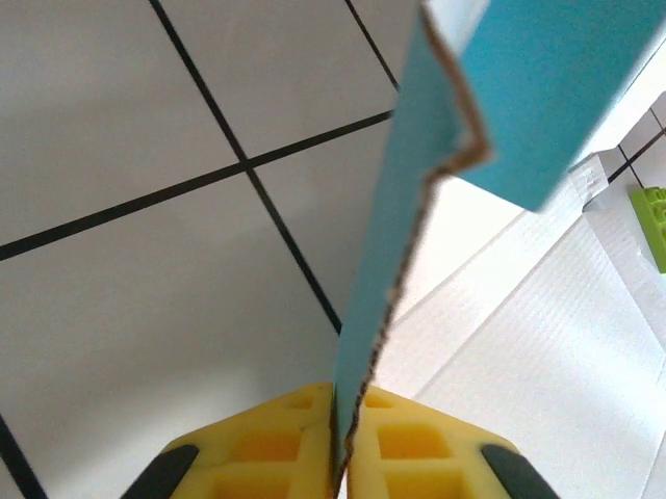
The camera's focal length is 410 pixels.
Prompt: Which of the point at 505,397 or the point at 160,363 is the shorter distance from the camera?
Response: The point at 160,363, it seems.

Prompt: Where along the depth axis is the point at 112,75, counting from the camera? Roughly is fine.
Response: Depth: 14 cm.

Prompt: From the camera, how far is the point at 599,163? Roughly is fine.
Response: About 30 cm from the camera.

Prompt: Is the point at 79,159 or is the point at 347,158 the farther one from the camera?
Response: The point at 347,158 is deeper.

